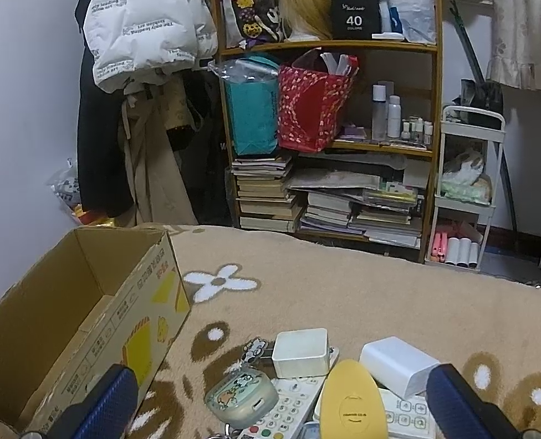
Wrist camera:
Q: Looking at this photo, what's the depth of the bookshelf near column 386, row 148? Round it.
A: about 38 inches
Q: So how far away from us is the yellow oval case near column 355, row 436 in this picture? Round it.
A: about 8 inches
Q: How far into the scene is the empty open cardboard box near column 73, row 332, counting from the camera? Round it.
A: about 14 inches
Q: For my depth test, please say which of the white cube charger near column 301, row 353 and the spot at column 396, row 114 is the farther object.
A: the spot at column 396, row 114
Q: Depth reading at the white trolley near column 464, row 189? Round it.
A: about 36 inches
